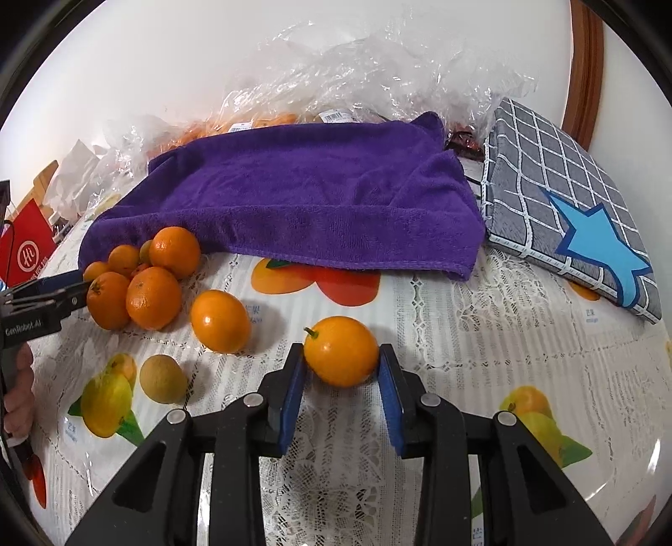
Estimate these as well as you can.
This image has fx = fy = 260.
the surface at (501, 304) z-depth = 14 centimetres
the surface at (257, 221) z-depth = 16 centimetres
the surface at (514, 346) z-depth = 12 centimetres
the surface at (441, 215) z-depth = 14 centimetres
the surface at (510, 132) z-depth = 22 centimetres
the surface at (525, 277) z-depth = 15 centimetres
